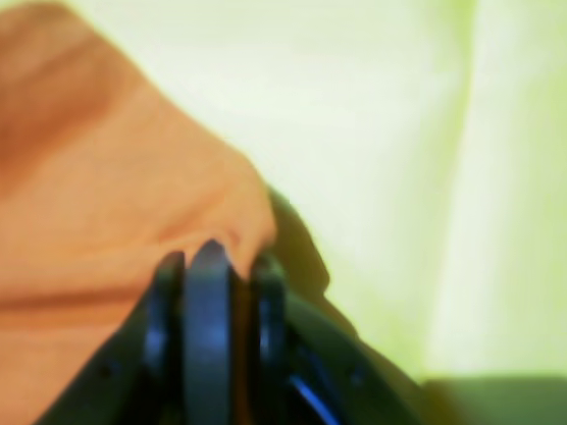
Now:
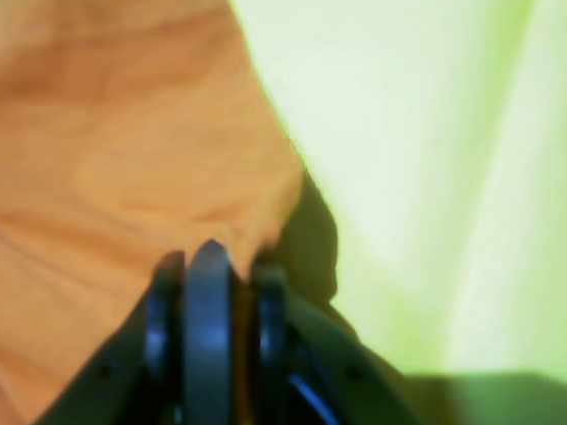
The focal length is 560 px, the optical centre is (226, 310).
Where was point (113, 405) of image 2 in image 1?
on the gripper
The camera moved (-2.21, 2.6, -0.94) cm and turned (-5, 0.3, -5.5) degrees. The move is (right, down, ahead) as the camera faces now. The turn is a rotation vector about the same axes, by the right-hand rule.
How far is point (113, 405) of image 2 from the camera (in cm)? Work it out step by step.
Match in image 1: it moves with the camera, so can't triangulate
Estimated depth ≈ 7.6 cm
